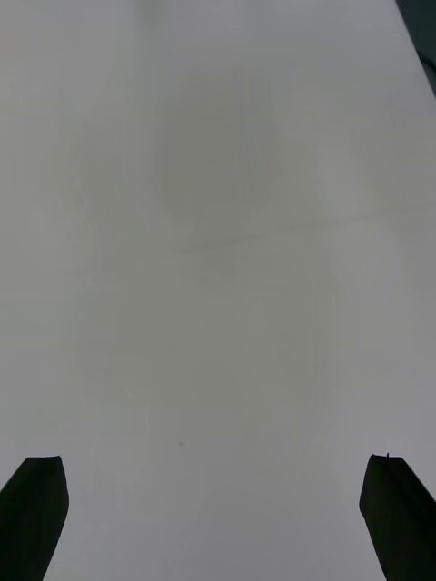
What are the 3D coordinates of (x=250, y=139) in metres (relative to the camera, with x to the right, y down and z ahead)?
(0.033, -0.147, 0.344)

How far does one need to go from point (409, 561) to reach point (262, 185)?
29.7 cm

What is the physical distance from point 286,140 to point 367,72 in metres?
0.12

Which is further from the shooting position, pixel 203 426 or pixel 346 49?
pixel 346 49

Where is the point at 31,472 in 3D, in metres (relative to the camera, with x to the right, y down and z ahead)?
(-0.049, 0.048, 0.093)

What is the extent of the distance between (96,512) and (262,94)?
40.3 cm

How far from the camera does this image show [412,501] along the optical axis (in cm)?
8.5

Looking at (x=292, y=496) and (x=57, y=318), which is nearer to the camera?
(x=292, y=496)

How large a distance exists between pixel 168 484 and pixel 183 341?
0.11m

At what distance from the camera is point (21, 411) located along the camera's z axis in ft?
0.96

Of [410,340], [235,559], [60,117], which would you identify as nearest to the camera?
[235,559]

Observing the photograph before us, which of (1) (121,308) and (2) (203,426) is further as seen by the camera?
(1) (121,308)

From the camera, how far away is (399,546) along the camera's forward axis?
84 millimetres

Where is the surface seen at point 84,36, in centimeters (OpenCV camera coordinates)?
(-14.6, -28.2, 38.9)

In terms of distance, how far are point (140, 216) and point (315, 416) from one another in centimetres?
23.0

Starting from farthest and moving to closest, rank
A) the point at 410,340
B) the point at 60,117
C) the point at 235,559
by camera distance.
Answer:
the point at 60,117, the point at 410,340, the point at 235,559

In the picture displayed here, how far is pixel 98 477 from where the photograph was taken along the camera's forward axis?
0.28m

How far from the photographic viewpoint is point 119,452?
0.919 ft

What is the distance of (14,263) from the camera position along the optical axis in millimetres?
326

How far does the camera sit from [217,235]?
321 mm

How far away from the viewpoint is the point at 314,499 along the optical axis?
26.4 centimetres

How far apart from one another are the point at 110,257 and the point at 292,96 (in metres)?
0.24

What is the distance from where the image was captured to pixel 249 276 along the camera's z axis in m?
0.31
